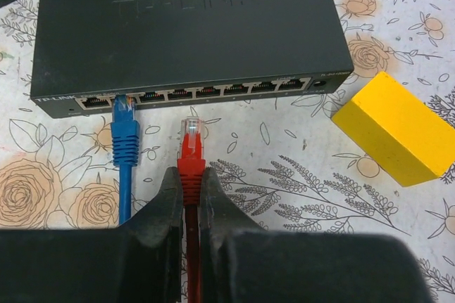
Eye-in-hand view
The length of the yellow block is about 4.9 cm.
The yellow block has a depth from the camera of 13.8 cm.
